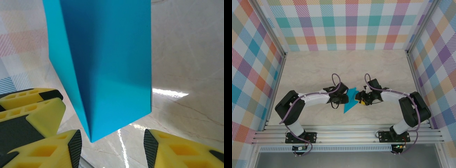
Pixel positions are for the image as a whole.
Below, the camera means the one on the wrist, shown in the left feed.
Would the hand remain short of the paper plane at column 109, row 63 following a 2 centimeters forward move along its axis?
Yes

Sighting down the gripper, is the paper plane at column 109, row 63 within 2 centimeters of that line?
No

